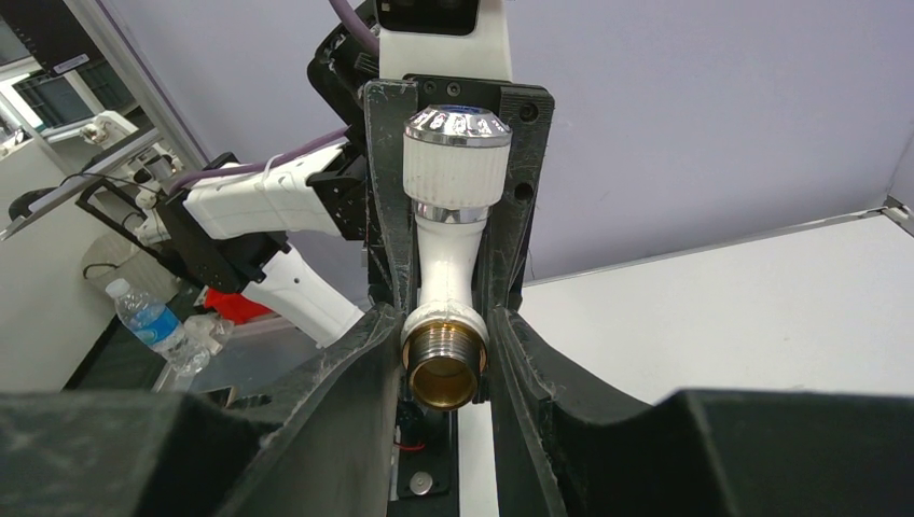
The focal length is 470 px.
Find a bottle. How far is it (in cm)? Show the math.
Position in the image: (150, 320)
Opposite edges: (112, 282), (199, 369)
Apparent size = √((199 − 112)² + (369 − 282)²) = 123 px
Actual size ≈ 22.4 cm
Distance from the camera = focal length × actual size ÷ apparent size = 470 × 22.4 ÷ 123 = 85.6 cm
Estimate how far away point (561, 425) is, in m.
0.06
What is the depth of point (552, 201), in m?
0.76
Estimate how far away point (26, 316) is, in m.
2.13
